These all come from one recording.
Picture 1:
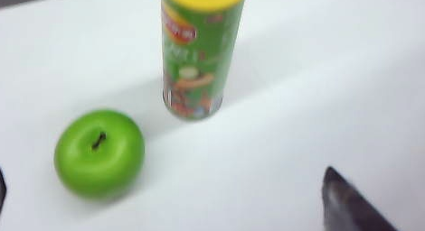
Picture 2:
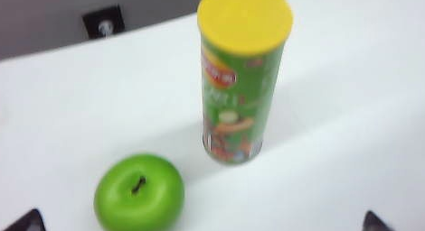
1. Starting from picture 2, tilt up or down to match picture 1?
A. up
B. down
B.
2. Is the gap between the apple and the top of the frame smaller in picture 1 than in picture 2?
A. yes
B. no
A.
